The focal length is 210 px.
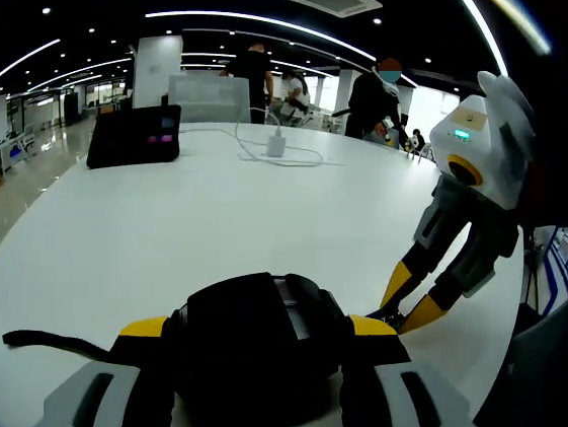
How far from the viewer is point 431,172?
96.1 cm

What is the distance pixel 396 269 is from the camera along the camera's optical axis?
0.170 m

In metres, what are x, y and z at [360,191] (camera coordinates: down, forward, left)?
(-0.049, 0.445, -0.168)

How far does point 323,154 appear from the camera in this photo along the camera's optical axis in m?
0.666

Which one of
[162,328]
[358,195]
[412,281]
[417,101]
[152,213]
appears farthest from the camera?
[417,101]

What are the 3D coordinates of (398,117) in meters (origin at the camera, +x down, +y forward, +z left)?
(-0.691, 1.279, -0.837)

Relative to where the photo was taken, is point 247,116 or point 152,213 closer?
point 152,213

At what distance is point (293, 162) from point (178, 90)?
849mm

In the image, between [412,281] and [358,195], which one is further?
[358,195]

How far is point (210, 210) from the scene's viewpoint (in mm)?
276

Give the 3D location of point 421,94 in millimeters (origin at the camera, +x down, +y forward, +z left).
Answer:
(-3238, 4322, -3848)

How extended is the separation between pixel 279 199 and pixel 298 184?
83 millimetres

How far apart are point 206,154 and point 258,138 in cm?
28.7

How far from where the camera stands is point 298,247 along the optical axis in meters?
0.242

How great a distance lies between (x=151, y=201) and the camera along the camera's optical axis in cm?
26.8

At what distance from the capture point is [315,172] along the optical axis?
0.489 m

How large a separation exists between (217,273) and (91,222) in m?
0.196

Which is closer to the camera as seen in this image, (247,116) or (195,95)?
(195,95)

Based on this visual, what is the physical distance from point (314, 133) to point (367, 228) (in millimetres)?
897

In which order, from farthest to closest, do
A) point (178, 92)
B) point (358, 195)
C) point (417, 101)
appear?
point (417, 101)
point (178, 92)
point (358, 195)

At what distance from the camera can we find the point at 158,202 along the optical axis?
0.887 feet

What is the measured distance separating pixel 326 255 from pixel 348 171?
0.372 meters

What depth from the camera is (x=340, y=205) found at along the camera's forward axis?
0.360 meters
